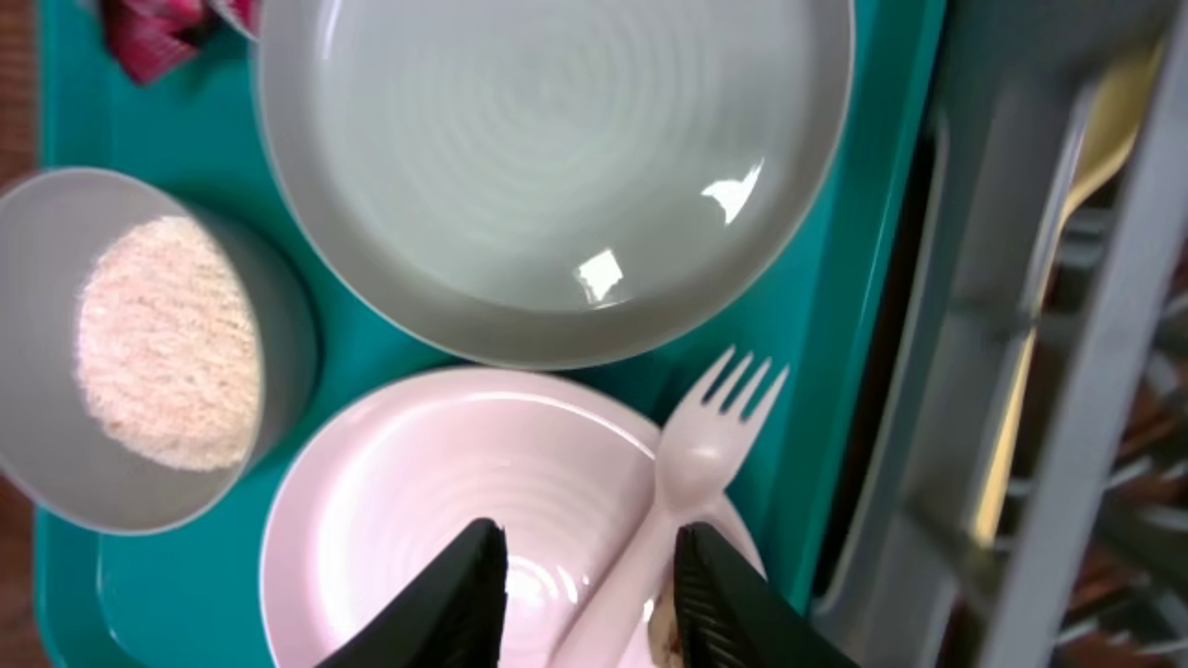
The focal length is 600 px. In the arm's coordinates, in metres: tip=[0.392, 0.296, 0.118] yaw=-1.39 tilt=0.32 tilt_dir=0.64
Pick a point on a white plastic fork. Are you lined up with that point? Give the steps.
White plastic fork: pixel (708, 438)
Spot straight below the gripper: (639, 381)
Gap right in the image ≈ 0.024 m
Gap up in the image ≈ -0.010 m
Image right, in the arm's axes = (cos(yaw), sin(yaw)) = (cos(-1.39), sin(-1.39)) = (0.180, -0.984)
Image up, in the arm's axes = (-sin(yaw), cos(yaw)) = (0.984, 0.180)
Move = gap right × image right + gap up × image up = 0.024 × (0.180, -0.984) + (-0.010) × (0.984, 0.180) = (-0.006, -0.025) m
Goal = tip + move = (0.392, 0.296) + (-0.006, -0.025) = (0.386, 0.271) m
Distance to move = √((-0.006)² + (-0.025)²) = 0.026 m
Lined up (within 0.02 m)? 0.026 ≥ 0.02, so no
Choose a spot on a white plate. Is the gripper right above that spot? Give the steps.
White plate: pixel (505, 446)
Spot straight below the gripper: (639, 381)
Gap right in the image ≈ -0.048 m
Gap up in the image ≈ -0.025 m
Image right, in the arm's axes = (cos(yaw), sin(yaw)) = (cos(-1.39), sin(-1.39)) = (0.180, -0.984)
Image up, in the arm's axes = (-sin(yaw), cos(yaw)) = (0.984, 0.180)
Move = gap right × image right + gap up × image up = -0.048 × (0.180, -0.984) + (-0.025) × (0.984, 0.180) = (-0.033, 0.043) m
Goal = tip + move = (0.392, 0.296) + (-0.033, 0.043) = (0.359, 0.339) m
Distance to move = √((-0.033)² + 0.043²) = 0.054 m
Lined up (within 0.02 m)? 0.054 ≥ 0.02, so no
